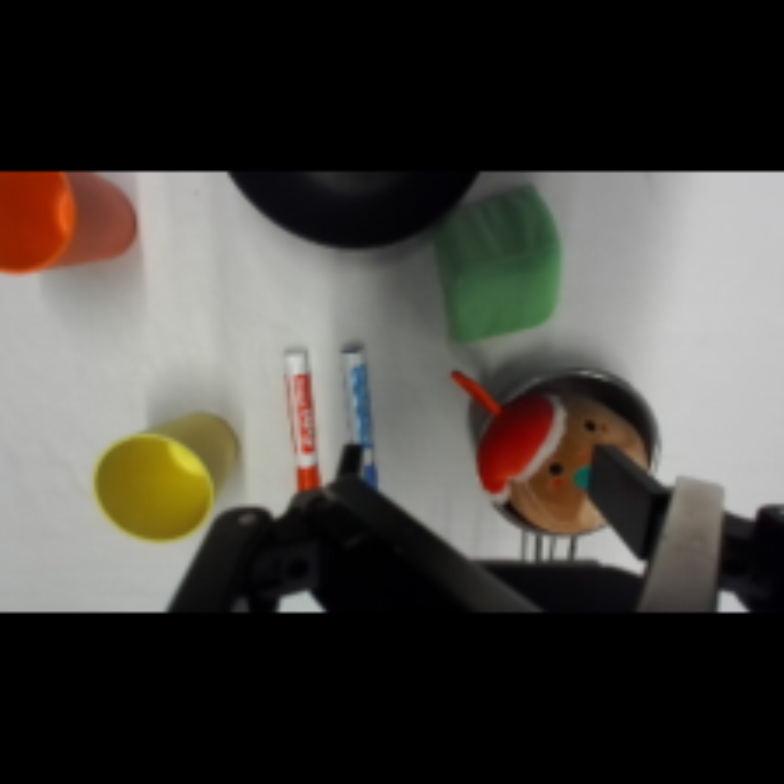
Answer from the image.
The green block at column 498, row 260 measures eight centimetres across.
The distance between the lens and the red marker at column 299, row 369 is thirty-three centimetres.
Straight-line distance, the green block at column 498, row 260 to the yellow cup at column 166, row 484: thirty centimetres.
